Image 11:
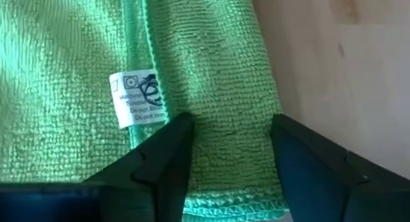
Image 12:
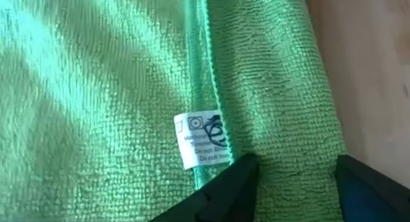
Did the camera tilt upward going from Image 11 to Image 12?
Yes.
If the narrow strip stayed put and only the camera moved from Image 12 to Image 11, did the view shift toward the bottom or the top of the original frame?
The bottom.
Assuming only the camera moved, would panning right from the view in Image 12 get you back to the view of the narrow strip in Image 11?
Yes.
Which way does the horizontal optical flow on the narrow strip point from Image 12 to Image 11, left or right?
Left.
